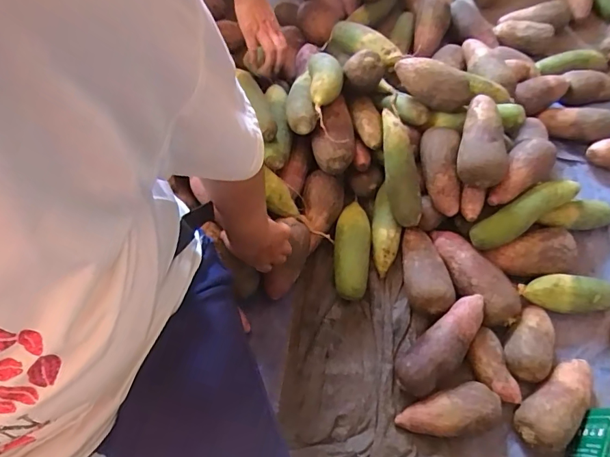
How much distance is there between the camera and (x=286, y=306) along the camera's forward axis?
0.80 meters

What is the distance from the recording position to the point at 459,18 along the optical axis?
1.09 metres

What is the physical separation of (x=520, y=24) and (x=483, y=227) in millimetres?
594

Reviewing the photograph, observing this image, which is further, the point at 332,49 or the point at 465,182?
the point at 332,49

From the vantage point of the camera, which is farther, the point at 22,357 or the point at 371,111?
the point at 371,111

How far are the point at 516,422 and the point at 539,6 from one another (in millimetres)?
988

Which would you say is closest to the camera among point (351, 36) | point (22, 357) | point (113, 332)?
point (22, 357)

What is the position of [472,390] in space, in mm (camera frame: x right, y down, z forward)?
(260, 252, 694)

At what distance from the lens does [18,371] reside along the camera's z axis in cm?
23.1

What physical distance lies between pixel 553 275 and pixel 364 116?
0.44m

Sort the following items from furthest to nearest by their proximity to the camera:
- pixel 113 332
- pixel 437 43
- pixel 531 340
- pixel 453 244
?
pixel 437 43 → pixel 453 244 → pixel 531 340 → pixel 113 332

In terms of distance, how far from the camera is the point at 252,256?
0.65m

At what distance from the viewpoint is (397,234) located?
820 millimetres

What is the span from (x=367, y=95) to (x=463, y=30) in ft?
1.24

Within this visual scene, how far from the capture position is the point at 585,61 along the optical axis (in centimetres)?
103.4

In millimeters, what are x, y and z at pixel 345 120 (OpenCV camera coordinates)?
(73, -197, 812)

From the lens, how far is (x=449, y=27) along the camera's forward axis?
1.06m

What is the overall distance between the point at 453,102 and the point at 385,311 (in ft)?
1.29

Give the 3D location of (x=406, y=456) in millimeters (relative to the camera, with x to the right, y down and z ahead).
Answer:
(156, 350, 683)

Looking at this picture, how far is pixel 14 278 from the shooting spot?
203mm

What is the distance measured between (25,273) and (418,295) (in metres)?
0.65

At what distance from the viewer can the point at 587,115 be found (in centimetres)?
91.7

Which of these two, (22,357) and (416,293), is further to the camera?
(416,293)
